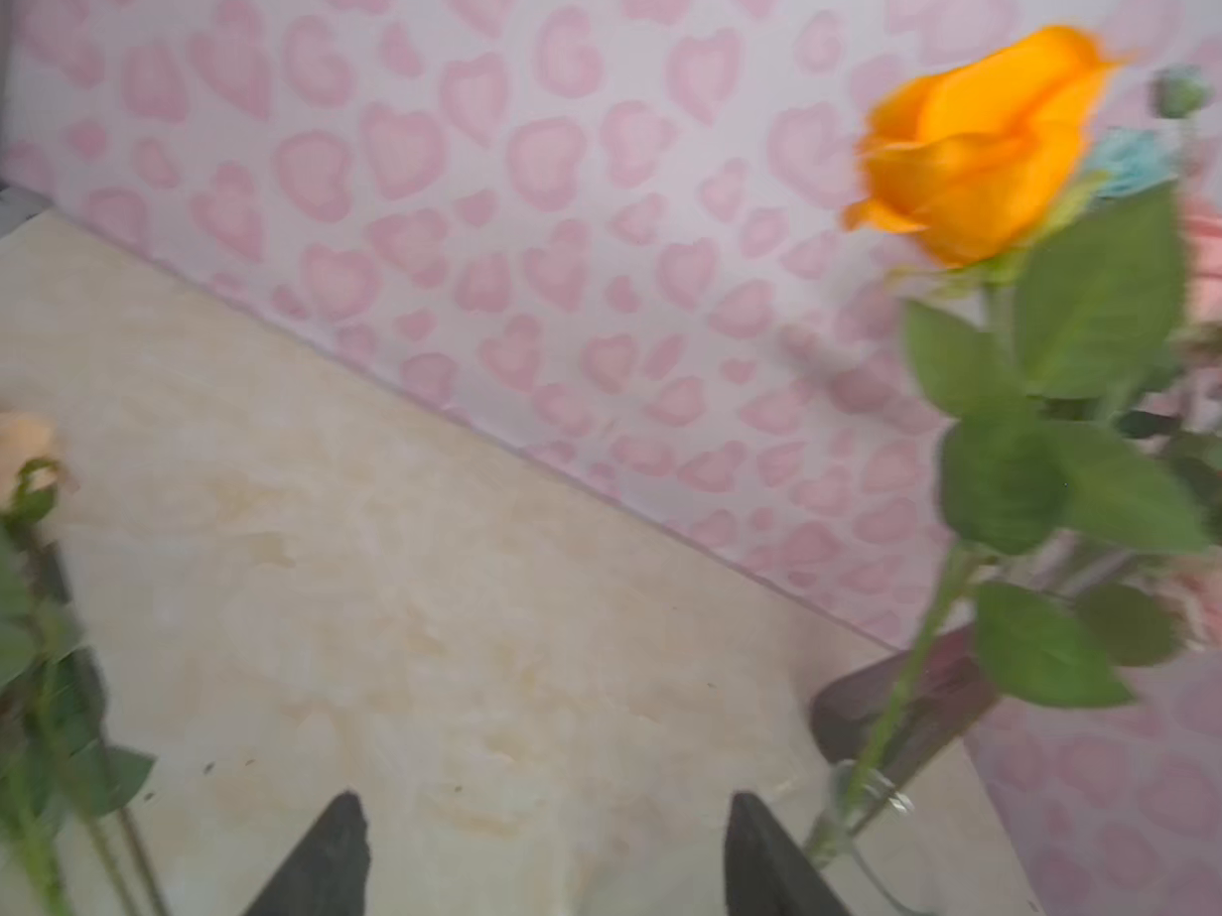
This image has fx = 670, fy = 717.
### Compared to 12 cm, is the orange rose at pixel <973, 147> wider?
no

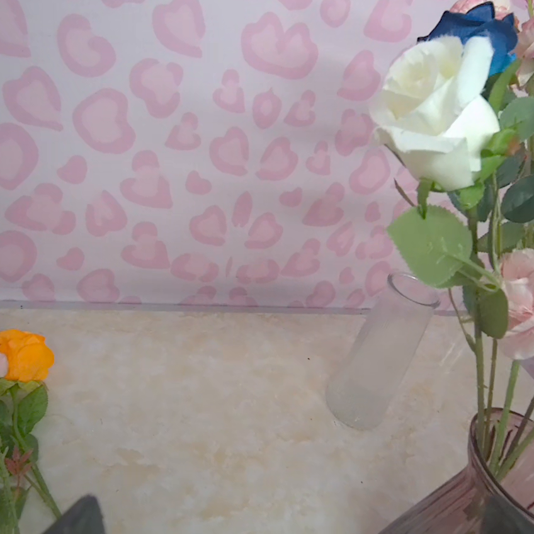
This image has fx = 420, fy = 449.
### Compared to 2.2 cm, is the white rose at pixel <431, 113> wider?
yes

